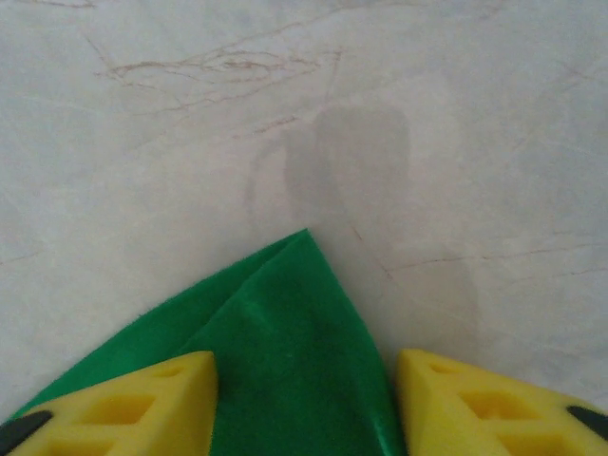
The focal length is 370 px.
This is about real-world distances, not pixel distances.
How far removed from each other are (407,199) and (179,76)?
60mm

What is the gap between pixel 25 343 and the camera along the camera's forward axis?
10.3 cm

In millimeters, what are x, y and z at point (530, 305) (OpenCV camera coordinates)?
(54, 18, 87)

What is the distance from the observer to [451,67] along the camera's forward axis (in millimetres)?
79

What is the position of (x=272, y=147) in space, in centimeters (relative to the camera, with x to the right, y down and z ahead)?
(-0.6, -1.9, 8.6)

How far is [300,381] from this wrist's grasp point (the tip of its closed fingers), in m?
0.004

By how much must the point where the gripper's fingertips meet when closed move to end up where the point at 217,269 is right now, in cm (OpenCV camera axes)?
(-2.2, -2.5, 0.1)

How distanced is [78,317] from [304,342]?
6.2 cm

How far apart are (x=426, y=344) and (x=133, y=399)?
6.6 centimetres

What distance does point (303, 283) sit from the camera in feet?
0.29

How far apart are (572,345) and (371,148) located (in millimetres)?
66

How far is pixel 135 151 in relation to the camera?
90 mm

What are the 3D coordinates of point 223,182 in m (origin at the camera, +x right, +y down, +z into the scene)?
(-0.018, -0.011, 0.089)

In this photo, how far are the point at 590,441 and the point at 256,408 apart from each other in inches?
2.65

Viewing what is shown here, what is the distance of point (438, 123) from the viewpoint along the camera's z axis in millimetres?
82

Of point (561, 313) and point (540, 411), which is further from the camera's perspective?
point (561, 313)

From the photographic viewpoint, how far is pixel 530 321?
0.287 ft

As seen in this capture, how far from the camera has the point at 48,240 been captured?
9.7 centimetres

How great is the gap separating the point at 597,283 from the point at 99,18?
0.424ft

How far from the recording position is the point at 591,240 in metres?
0.08

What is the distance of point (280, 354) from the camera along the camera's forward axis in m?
0.09

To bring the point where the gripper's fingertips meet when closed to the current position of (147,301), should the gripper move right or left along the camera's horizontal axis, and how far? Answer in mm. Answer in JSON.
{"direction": "left", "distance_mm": 41}

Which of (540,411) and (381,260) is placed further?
(381,260)

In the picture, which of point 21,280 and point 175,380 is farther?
point 21,280
